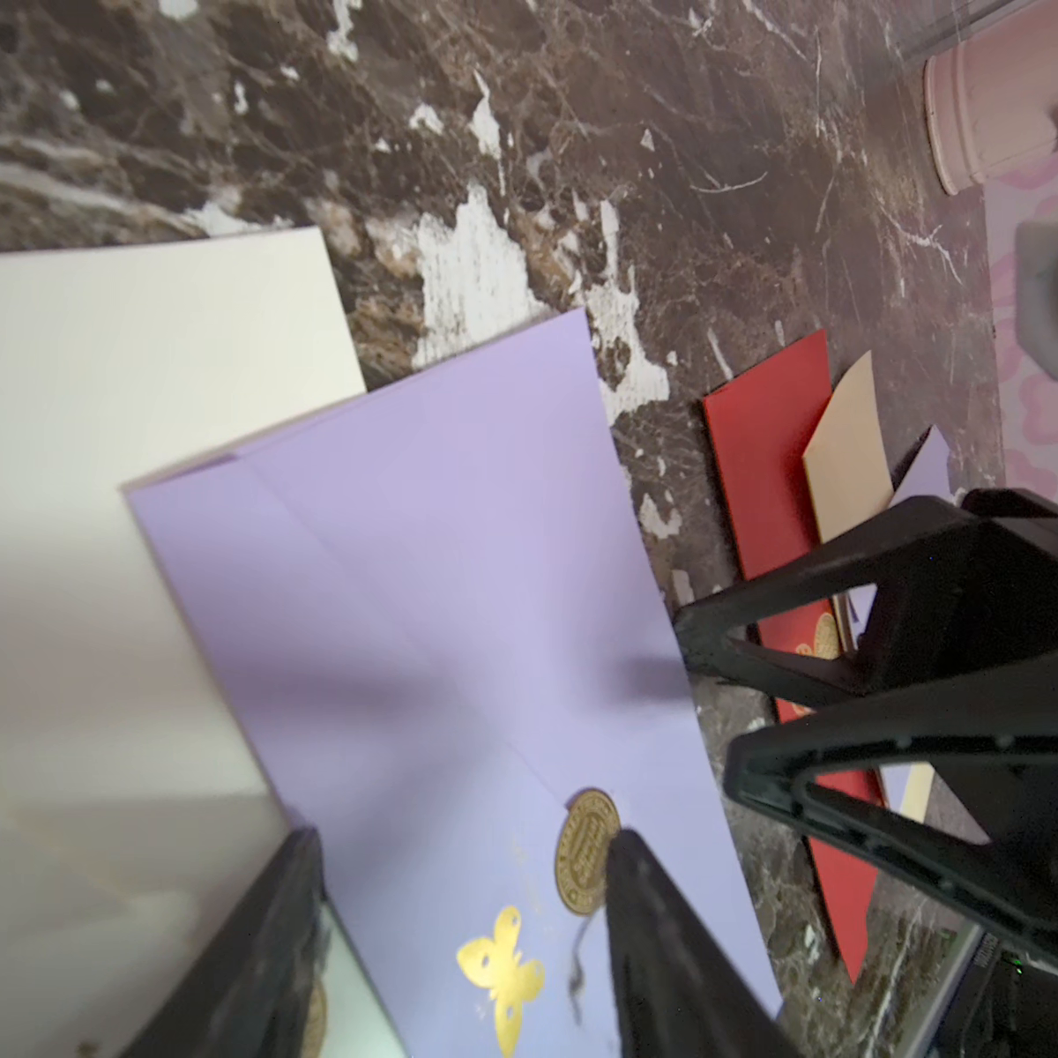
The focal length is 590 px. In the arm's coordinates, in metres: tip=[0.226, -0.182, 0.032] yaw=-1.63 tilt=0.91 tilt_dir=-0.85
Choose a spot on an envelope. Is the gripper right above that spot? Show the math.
Envelope: pixel (407, 570)
Where the gripper would land: (399, 829)
Gap right in the image ≈ 0.001 m
Gap up in the image ≈ 0.044 m
Image right, in the arm's axes = (cos(yaw), sin(yaw)) = (cos(-1.63), sin(-1.63)) = (-0.059, -0.998)
Image up, in the arm's axes = (-sin(yaw), cos(yaw)) = (0.998, -0.059)
Move = gap right × image right + gap up × image up = 0.001 × (-0.059, -0.998) + 0.044 × (0.998, -0.059) = (0.044, -0.004) m
Goal = tip + move = (0.226, -0.182) + (0.044, -0.004) = (0.270, -0.186) m
Distance to move = √(0.044² + (-0.004)²) = 0.044 m
Lined up (within 0.02 m)? 0.044 ≥ 0.02, so no
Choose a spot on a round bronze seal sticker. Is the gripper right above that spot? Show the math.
Round bronze seal sticker: pixel (589, 828)
Where the gripper would land: (399, 829)
Gap right in the image ≈ 0.055 m
Gap up in the image ≈ -0.013 m
Image right, in the arm's axes = (cos(yaw), sin(yaw)) = (cos(-1.63), sin(-1.63)) = (-0.059, -0.998)
Image up, in the arm's axes = (-sin(yaw), cos(yaw)) = (0.998, -0.059)
Move = gap right × image right + gap up × image up = 0.055 × (-0.059, -0.998) + (-0.013) × (0.998, -0.059) = (-0.016, -0.054) m
Goal = tip + move = (0.226, -0.182) + (-0.016, -0.054) = (0.210, -0.236) m
Distance to move = √((-0.016)² + (-0.054)²) = 0.056 m
Lined up (within 0.02 m)? 0.056 ≥ 0.02, so no
